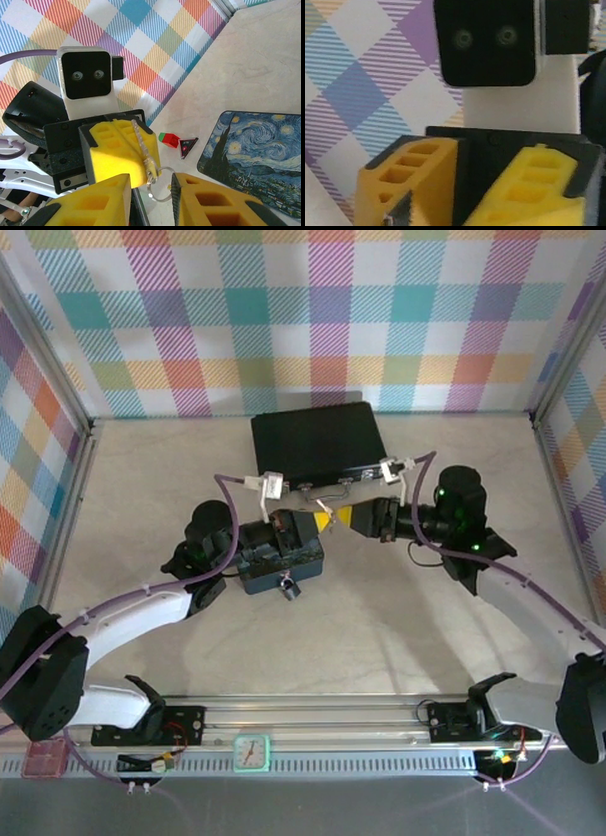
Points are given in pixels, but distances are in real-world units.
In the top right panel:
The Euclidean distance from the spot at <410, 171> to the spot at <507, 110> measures 6.3 centimeters.
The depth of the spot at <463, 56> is 18.0 centimeters.
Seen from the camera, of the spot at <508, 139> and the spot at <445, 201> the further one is the spot at <508, 139>.
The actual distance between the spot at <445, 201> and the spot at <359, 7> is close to 59.9 centimeters.
